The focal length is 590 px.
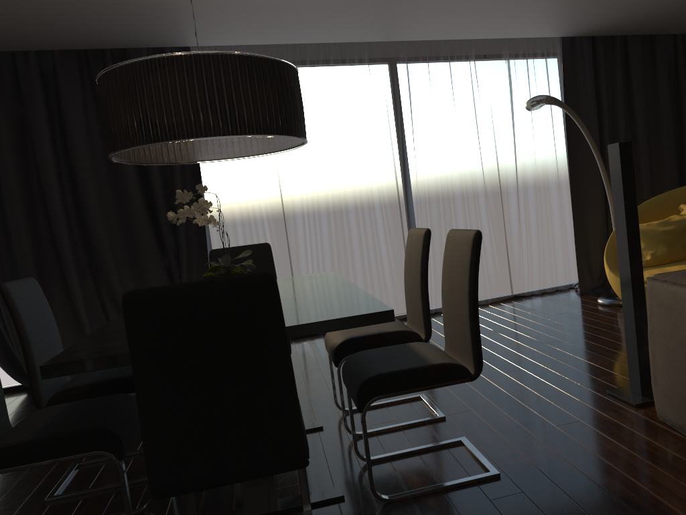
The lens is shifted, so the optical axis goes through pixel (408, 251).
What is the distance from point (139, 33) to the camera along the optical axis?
411 cm

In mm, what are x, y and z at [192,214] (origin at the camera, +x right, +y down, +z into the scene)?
(-883, -153, 2419)

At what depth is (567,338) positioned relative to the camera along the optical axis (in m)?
4.28

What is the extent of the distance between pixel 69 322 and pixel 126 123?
9.92ft

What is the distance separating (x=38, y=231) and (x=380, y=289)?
9.27 ft

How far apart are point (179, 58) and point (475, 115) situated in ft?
13.3

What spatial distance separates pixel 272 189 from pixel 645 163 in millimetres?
3780

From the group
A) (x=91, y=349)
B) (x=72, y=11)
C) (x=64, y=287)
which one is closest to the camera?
(x=91, y=349)

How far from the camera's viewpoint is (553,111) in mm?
6206

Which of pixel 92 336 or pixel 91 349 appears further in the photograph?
pixel 92 336

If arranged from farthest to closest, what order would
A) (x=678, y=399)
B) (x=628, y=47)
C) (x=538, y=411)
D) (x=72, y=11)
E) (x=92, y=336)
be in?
(x=628, y=47) > (x=72, y=11) > (x=538, y=411) > (x=678, y=399) > (x=92, y=336)

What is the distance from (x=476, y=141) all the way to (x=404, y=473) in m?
4.02

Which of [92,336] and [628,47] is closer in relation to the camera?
[92,336]

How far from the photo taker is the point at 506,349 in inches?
164

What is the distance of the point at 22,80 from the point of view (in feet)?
14.3

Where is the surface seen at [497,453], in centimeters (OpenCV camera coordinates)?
(38, 86, 251)

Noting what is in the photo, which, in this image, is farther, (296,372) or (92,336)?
(296,372)

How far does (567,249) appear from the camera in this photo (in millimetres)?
6309

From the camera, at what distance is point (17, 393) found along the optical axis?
15.1 feet

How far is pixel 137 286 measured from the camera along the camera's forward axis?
4.77 metres

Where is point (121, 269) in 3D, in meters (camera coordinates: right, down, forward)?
(-2.29, 0.14, 4.71)

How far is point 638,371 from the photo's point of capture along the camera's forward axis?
292cm

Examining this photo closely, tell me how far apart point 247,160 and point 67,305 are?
183cm
